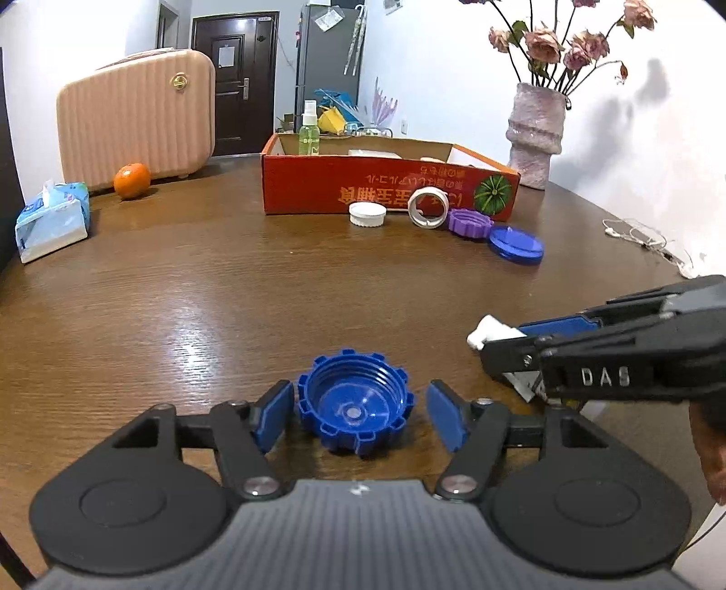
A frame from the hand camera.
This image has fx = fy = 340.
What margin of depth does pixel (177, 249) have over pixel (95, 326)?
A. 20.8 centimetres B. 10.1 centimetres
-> B.
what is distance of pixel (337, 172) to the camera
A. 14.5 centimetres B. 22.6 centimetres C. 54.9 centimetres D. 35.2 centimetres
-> D.
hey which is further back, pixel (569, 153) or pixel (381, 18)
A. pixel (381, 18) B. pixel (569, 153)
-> A.
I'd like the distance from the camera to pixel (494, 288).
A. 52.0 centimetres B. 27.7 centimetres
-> B.
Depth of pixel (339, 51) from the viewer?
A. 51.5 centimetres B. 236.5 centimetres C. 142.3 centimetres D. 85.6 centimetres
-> B.
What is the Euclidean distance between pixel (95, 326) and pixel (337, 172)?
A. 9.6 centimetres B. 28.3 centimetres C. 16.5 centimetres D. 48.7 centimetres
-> B.
